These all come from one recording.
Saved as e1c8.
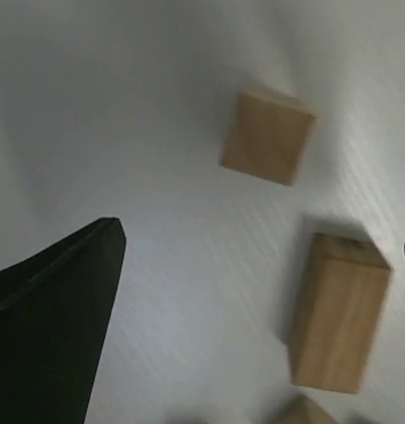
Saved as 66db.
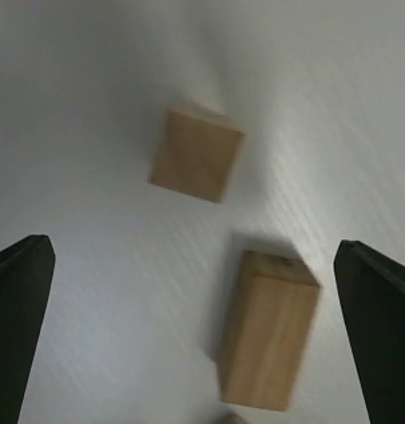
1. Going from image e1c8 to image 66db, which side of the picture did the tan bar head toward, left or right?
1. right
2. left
2. left
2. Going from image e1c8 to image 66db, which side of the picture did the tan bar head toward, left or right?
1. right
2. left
2. left
